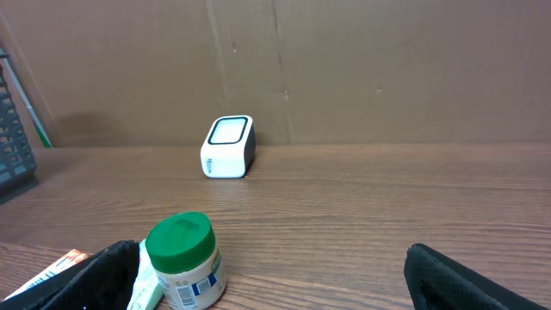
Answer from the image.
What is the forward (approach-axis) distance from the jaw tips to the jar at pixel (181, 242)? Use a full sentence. Along the tool axis, the jar at pixel (181, 242) sits beyond the tool tip by 135 millimeters.
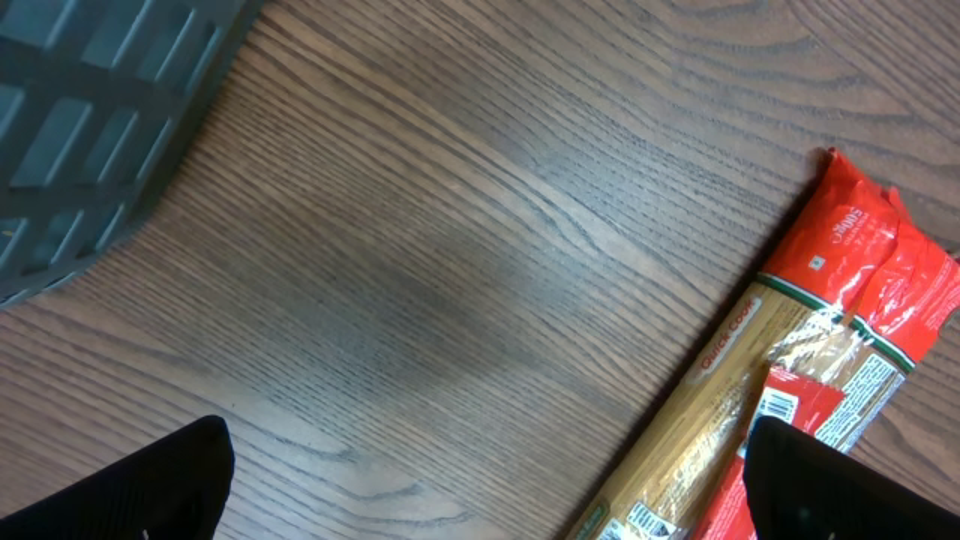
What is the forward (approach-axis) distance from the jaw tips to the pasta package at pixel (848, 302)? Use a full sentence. Along the tool axis, the pasta package at pixel (848, 302) sits beyond the tool tip by 111 millimeters.
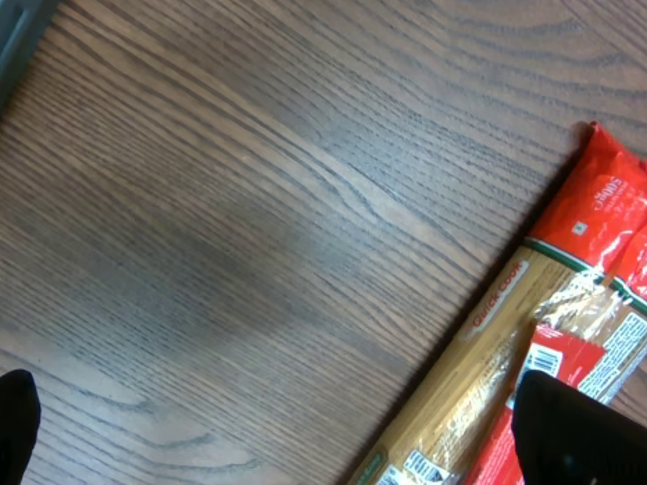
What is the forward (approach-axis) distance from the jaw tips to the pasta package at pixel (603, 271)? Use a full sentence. Along the tool axis, the pasta package at pixel (603, 271) sits beyond the tool tip by 110 millimeters.
